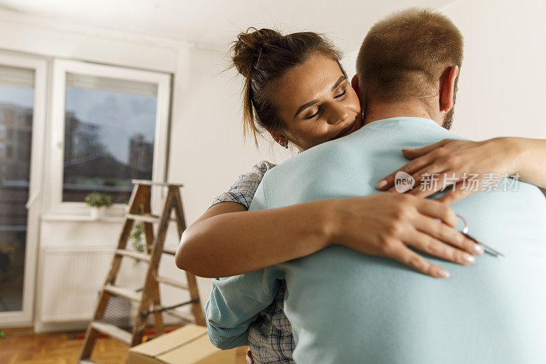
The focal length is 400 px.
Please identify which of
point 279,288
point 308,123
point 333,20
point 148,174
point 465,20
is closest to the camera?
point 279,288

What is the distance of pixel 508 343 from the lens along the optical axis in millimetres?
554

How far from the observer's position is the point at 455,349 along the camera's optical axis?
54 centimetres

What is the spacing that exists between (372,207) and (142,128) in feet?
13.0

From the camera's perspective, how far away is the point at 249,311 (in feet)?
2.76

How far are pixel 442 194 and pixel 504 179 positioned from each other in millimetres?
131

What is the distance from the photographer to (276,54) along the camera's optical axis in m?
1.12

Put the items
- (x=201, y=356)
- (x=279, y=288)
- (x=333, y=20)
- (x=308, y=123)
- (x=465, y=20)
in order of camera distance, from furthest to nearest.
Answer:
(x=333, y=20), (x=465, y=20), (x=201, y=356), (x=308, y=123), (x=279, y=288)

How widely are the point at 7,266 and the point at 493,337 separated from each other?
4.36 m

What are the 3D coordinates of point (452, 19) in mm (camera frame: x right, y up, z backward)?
(1337, 1207, -2959)

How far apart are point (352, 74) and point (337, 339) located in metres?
3.74

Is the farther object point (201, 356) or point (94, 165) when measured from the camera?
point (94, 165)

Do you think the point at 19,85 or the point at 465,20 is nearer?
the point at 465,20

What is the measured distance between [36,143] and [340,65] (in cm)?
355

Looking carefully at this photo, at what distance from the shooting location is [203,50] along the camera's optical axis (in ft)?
13.9

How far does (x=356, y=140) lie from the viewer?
686 mm

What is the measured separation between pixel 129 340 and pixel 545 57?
10.7 feet

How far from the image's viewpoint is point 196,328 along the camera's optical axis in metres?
2.52

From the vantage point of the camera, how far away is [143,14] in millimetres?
3477

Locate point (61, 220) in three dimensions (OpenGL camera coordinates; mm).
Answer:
(-2026, -373, -3818)

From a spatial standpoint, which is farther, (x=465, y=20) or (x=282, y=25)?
(x=282, y=25)

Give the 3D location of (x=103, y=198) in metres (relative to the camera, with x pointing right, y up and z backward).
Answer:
(-1.67, -0.16, -3.92)

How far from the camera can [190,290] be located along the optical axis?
310 cm
